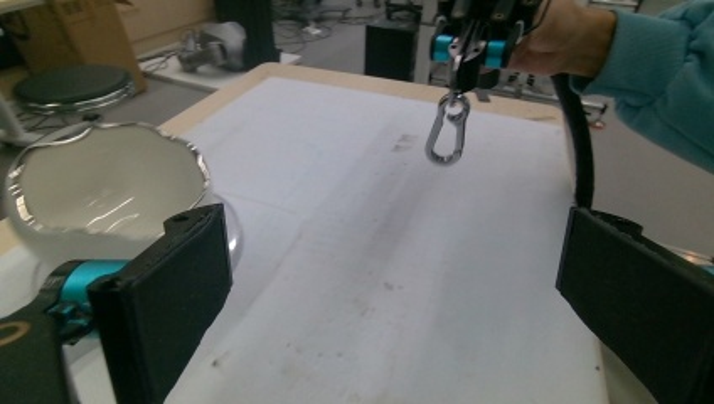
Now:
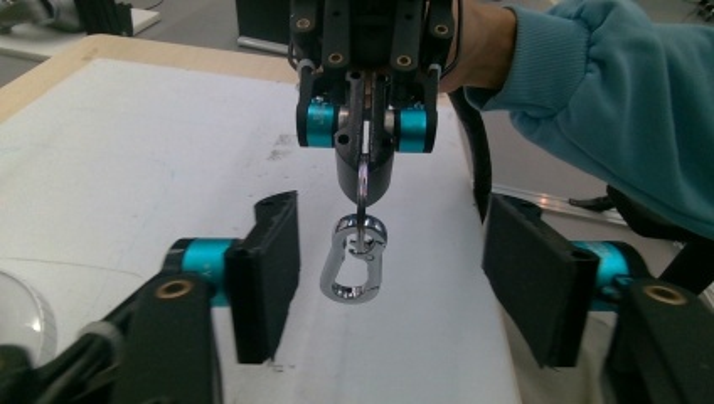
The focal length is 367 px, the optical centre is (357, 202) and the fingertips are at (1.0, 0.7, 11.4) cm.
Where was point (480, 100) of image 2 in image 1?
[581, 85]
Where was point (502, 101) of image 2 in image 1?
[600, 85]
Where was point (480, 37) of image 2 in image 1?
[578, 29]
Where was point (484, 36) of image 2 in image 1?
[582, 29]
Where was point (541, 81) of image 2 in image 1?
[639, 69]
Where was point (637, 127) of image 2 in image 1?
out of view
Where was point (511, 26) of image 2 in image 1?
[610, 23]
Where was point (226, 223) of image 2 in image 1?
[357, 189]
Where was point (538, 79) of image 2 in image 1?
[635, 68]
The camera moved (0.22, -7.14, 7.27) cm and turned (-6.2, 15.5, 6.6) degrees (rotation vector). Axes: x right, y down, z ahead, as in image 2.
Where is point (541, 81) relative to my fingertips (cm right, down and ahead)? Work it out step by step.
In image 1: (639, 69)
Lens distortion: small
With the camera's turn undone = (639, 69) rotated by (6.2, -15.5, -6.6) degrees = (498, 22)
Shift in y = 22 − 81 = -59 px
Pixels from centre = 22 − 202 = -180 px
Depth = (focal length × move down − pixels from centre × move ahead) ÷ shift = (367 × (-7.14) − (-180) × 7.27) ÷ (-59) = (-2620.38 − (-1308.6)) ÷ (-59) = -1311.78 ÷ (-59) = 22.2 cm
Right of the camera = (x − centre x) × depth ÷ focal length = (541 − 357) × 22.2 ÷ 367 = 11.1 cm
Down from the camera = (y − centre y) × depth ÷ focal length = (81 − 202) × 22.2 ÷ 367 = -7.3 cm
From the fingertips = (right, down, depth) − fingertips = (11.1, -7.3, 22.2) − (1.0, 0.7, 11.4) = (10.1, -8.0, 10.8) cm
Between the fingers? no
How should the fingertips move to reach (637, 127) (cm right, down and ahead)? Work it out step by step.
In image 1: out of view, so can't triangulate
Depth by eye ≈ 22.0 cm
Right of the camera ≈ 17.0 cm
Down from the camera ≈ -4.6 cm
From the fingertips = (right, down, depth) − fingertips = (17.0, -4.6, 22.0) − (1.0, 0.7, 11.4) = (16.0, -5.3, 10.6) cm
Between the fingers? no
